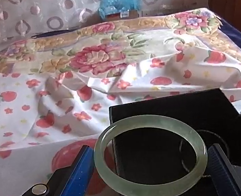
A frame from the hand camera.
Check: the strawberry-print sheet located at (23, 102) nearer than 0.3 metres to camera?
No.

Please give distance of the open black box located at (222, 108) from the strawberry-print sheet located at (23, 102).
Roughly 0.750 metres in a straight line.

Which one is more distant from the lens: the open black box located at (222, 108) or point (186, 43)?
The farther one is point (186, 43).

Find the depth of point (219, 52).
About 0.708 metres.

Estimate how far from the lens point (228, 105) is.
Point (228, 105) sits about 0.200 metres away.

